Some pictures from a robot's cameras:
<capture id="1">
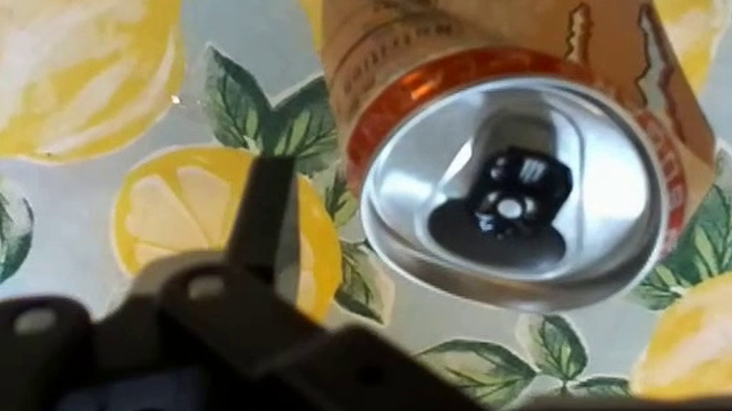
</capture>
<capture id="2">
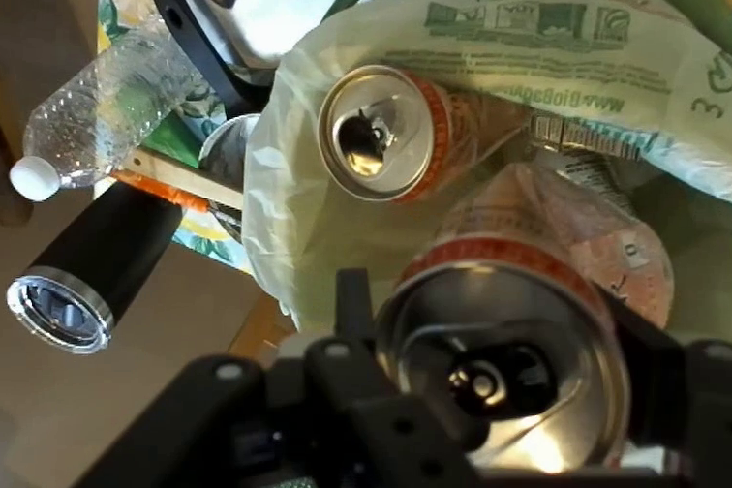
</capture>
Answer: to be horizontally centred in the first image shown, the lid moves left.
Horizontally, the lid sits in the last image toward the left.
